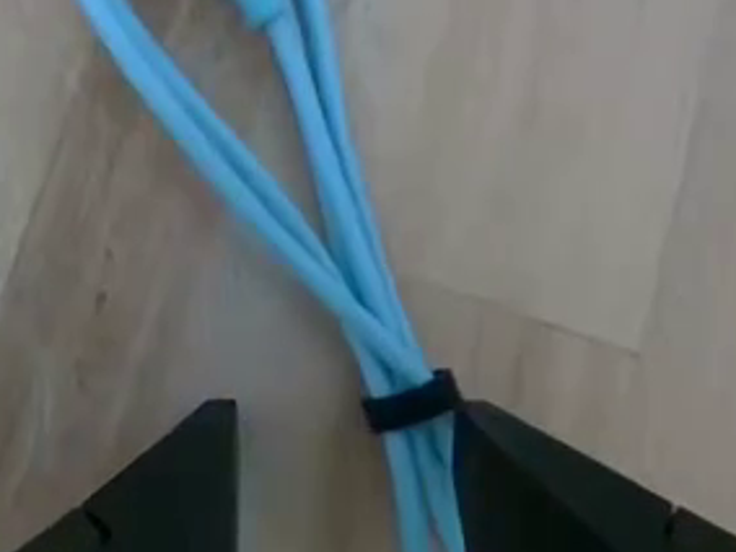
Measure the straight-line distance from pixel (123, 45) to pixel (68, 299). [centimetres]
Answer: Close to 3.0 centimetres.
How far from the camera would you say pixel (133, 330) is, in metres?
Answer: It's 0.098 metres away.
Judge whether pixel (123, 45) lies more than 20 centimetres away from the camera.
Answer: no
